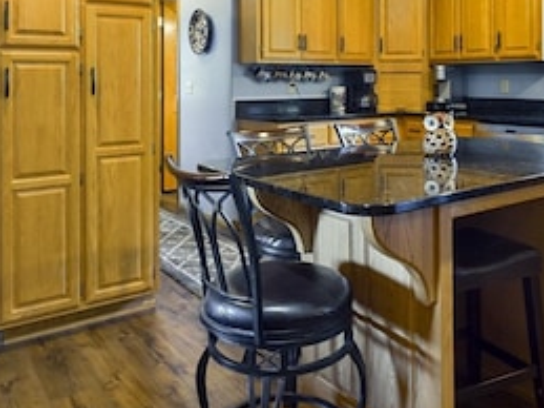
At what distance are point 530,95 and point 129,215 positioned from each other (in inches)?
128

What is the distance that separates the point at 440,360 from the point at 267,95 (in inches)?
145

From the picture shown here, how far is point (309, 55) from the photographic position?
4.96 m

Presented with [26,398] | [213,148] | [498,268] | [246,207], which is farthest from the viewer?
[213,148]

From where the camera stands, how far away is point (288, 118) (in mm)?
4956

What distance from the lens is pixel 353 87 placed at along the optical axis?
552 cm

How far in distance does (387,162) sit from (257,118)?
9.36 ft

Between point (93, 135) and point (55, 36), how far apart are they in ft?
1.62

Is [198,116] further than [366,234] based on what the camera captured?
Yes

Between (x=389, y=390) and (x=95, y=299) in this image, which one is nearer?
(x=389, y=390)

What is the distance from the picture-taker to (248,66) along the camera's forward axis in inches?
200

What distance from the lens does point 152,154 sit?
11.3 ft

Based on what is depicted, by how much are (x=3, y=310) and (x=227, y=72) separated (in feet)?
8.47

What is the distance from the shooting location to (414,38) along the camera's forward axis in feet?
17.0

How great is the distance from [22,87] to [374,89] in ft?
10.3

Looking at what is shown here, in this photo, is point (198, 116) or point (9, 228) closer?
point (9, 228)

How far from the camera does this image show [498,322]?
249cm

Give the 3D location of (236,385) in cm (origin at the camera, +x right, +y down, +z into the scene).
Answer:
(-12, 71, 270)

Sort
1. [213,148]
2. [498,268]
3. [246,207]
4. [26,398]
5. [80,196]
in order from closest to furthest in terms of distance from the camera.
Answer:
[246,207] < [498,268] < [26,398] < [80,196] < [213,148]

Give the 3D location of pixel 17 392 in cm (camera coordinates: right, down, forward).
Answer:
(-97, 72, 277)

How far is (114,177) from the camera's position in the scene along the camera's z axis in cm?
334

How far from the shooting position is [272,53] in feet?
15.7

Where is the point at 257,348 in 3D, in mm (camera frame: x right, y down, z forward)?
(-27, 363, 1718)
